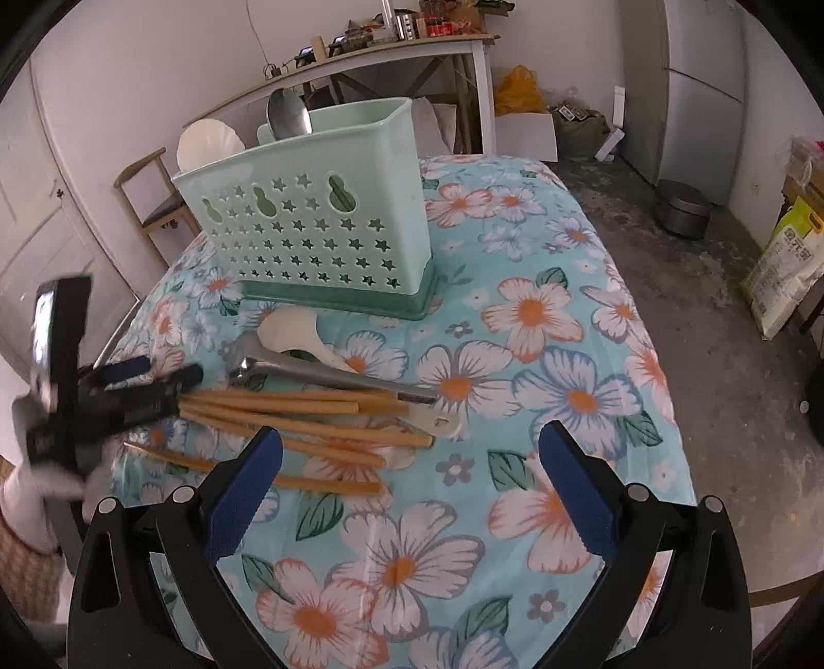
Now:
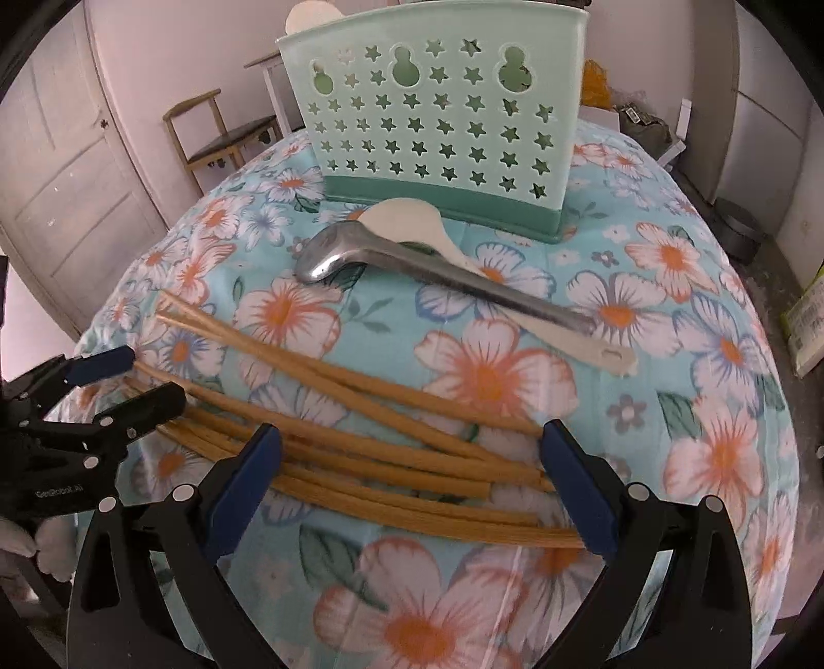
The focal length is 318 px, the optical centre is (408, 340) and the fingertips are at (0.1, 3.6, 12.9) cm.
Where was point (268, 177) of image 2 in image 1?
[199, 277]
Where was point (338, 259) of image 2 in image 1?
[246, 370]
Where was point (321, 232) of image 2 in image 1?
[238, 338]
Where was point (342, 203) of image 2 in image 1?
[256, 301]
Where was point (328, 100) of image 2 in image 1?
[222, 227]
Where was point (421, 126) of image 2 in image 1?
[291, 245]
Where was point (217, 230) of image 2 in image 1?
[168, 337]
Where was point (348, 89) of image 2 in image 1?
[233, 219]
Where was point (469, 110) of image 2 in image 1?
[319, 230]
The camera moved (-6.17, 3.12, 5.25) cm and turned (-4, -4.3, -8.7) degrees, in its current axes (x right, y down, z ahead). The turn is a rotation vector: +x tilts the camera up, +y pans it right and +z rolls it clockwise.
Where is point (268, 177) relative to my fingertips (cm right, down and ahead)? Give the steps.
In image 1: (199, 277)
Lens distortion: too large to triangulate
Depth ≈ 25.2 cm
Right of the camera ≈ -13.3 cm
Down from the camera ≈ -15.5 cm
Offset = (right, down, depth) - fingertips = (-13.3, -15.5, 25.2) - (0.1, 3.6, 12.9) = (-13.4, -19.1, 12.3) cm
If I closed now, would that point be between the fingertips? no
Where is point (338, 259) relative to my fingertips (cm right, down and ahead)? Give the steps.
In image 1: (246, 370)
Lens distortion: too large to triangulate
Depth ≈ 16.0 cm
Right of the camera ≈ -3.7 cm
Down from the camera ≈ -4.2 cm
Offset = (right, down, depth) - fingertips = (-3.7, -4.2, 16.0) - (0.1, 3.6, 12.9) = (-3.8, -7.8, 3.1) cm
If I closed now, would that point be between the fingertips? no
